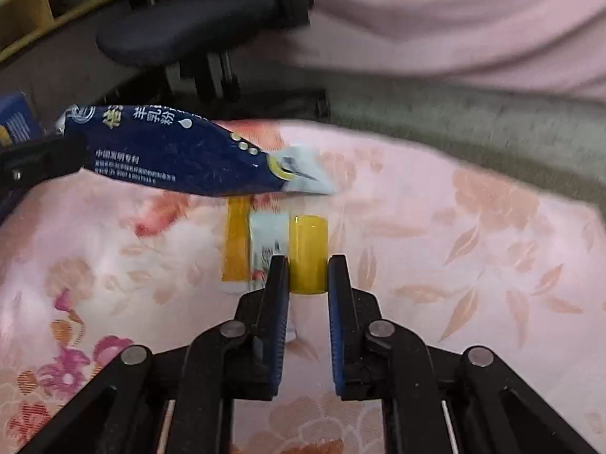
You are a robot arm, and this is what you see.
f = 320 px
Prompt: I'm about to grab the small yellow plastic cylinder. How wide is it?
Response: 1.5 cm

Prompt: Estimate the camera's range to the crinkled dark-blue foil pouch.
Response: 14.0 cm

Prompt: Estimate the real-world distance between the small yellow plastic cylinder seen at (307, 252) and the flat white-and-orange sachet seen at (254, 247).
Response: 5.8 cm

Prompt: Estimate how far from the lens the small yellow plastic cylinder is.
Response: 12.0 cm

Prompt: How far is the pink floral tablecloth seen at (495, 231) from me, looking through this camera?
Response: 16.0 cm

Prompt: Say the depth of the flat white-and-orange sachet.
Response: 17.0 cm

